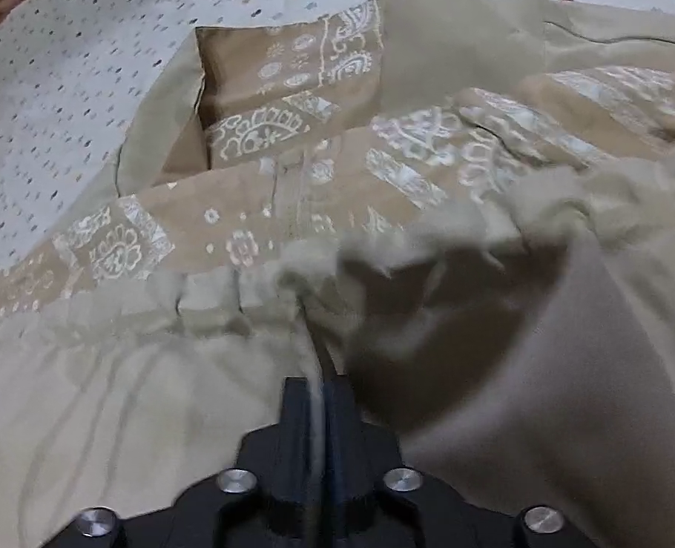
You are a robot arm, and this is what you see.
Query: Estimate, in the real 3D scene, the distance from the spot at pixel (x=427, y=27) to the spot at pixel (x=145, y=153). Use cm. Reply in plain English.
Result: Measured in 3D, the distance from the spot at pixel (x=427, y=27) to the spot at pixel (x=145, y=153) is 13.5 cm.
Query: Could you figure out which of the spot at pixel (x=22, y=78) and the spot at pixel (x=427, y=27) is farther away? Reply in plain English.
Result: Given the spot at pixel (x=22, y=78) and the spot at pixel (x=427, y=27), the farther one from the lens is the spot at pixel (x=22, y=78).
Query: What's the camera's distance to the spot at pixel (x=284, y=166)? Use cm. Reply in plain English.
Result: The distance from the camera to the spot at pixel (x=284, y=166) is 16.3 cm.
